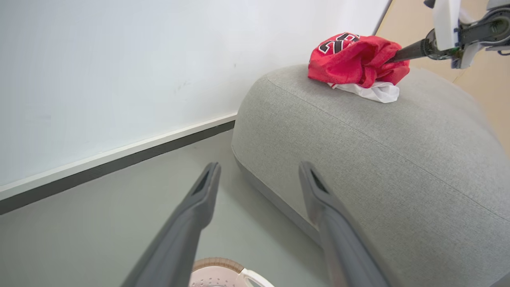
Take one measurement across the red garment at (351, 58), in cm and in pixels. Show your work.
Actual size ≈ 18.0 cm
Edge pixels: (311, 53), (408, 67)
Size in pixels = √((408 − 311)² + (67 − 53)²) = 98 px
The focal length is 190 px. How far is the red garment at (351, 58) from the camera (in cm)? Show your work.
Distance from the camera = focal length × actual size ÷ size in pixels = 190 × 18.0 ÷ 98 = 34.9 cm
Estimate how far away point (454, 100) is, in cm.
43.7
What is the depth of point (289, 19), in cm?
68.4
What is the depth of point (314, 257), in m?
0.48
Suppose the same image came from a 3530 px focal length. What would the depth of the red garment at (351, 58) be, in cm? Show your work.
Distance from the camera = focal length × actual size ÷ size in pixels = 3530 × 18.0 ÷ 98 = 648.4 cm
